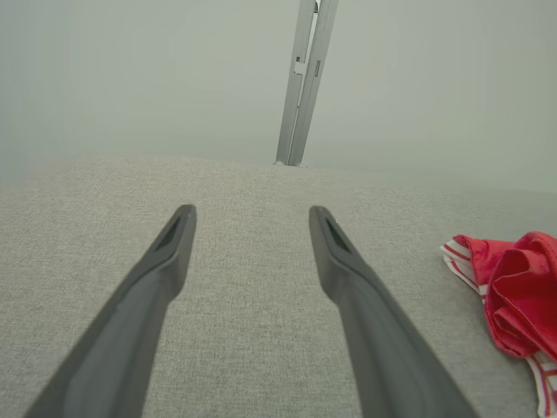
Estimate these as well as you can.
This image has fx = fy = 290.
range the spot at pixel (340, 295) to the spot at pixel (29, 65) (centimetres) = 87.5
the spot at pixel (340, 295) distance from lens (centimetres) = 8.3
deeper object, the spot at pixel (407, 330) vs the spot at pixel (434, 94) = spot at pixel (434, 94)
